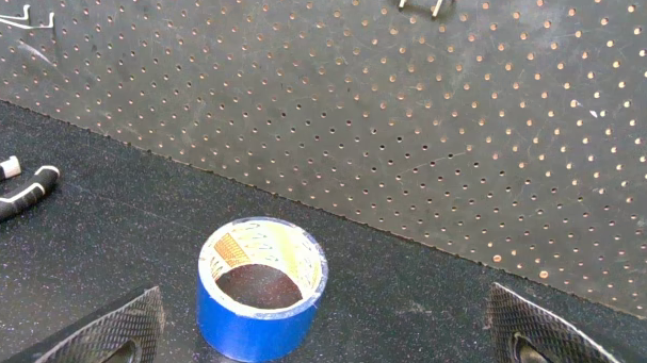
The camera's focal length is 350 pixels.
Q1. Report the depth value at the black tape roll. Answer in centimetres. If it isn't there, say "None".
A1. None

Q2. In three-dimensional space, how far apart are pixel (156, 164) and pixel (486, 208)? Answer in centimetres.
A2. 35.1 cm

